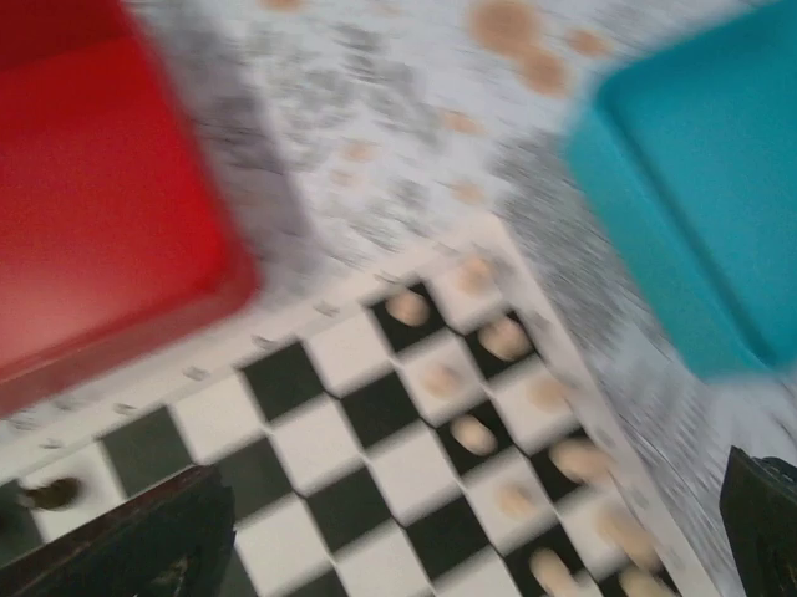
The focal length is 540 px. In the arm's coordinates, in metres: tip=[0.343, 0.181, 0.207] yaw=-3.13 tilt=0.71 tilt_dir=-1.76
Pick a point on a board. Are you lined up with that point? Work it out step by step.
Board: at (297, 403)
Spot straight below the gripper: (429, 456)
Offset right in the picture: about -0.071 m
Offset up in the picture: about 0.027 m
Picture right, in the arm's axes = (cos(yaw), sin(yaw)) = (cos(-3.13), sin(-3.13)) = (-1.000, -0.012)
Picture up, in the arm's axes = (-sin(yaw), cos(yaw)) = (0.012, -1.000)
Move = offset right * picture right + offset up * picture up = -0.071 * (-1.000, -0.012) + 0.027 * (0.012, -1.000) = (0.071, -0.026) m
New position = tip + move = (0.343, 0.181) + (0.071, -0.026) = (0.414, 0.155) m
Distance to move = sqrt(0.071^2 + (-0.026)^2) = 0.076 m
Lined up (within 0.02 m)? 0.076 >= 0.02, so no
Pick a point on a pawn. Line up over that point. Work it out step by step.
Pawn: at (54, 496)
Spot straight below the gripper: (429, 456)
Offset right in the picture: about -0.179 m
Offset up in the picture: about -0.019 m
Picture right, in the arm's axes = (cos(yaw), sin(yaw)) = (cos(-3.13), sin(-3.13)) = (-1.000, -0.012)
Picture up, in the arm's axes = (-sin(yaw), cos(yaw)) = (0.012, -1.000)
Move = offset right * picture right + offset up * picture up = -0.179 * (-1.000, -0.012) + (-0.019) * (0.012, -1.000) = (0.179, 0.021) m
New position = tip + move = (0.343, 0.181) + (0.179, 0.021) = (0.522, 0.202) m
Distance to move = sqrt(0.179^2 + 0.021^2) = 0.180 m
Lined up before the move (within 0.02 m)? 0.180 >= 0.02, so no
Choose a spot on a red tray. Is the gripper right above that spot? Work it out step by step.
Red tray: at (99, 261)
Spot straight below the gripper: (429, 456)
Offset right in the picture: about -0.180 m
Offset up in the picture: about 0.100 m
Picture right, in the arm's axes = (cos(yaw), sin(yaw)) = (cos(-3.13), sin(-3.13)) = (-1.000, -0.012)
Picture up, in the arm's axes = (-sin(yaw), cos(yaw)) = (0.012, -1.000)
Move = offset right * picture right + offset up * picture up = -0.180 * (-1.000, -0.012) + 0.100 * (0.012, -1.000) = (0.181, -0.098) m
New position = tip + move = (0.343, 0.181) + (0.181, -0.098) = (0.524, 0.083) m
Distance to move = sqrt(0.181^2 + (-0.098)^2) = 0.206 m
Lined up (within 0.02 m)? 0.206 >= 0.02, so no
